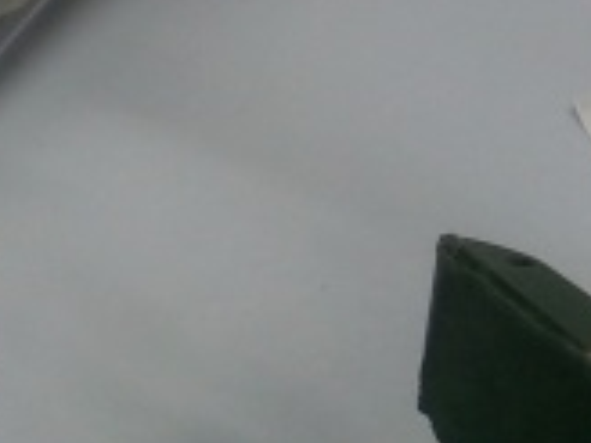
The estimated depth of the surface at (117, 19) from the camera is 20.4cm.
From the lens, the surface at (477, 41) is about 20.8cm away.
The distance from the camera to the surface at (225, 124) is 18.6cm.
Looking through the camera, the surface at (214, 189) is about 17.5cm away.
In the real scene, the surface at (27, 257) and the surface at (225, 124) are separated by 5.7cm, point to point.
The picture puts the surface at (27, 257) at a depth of 16.1cm.
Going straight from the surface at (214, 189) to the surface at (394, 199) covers 3.9cm.
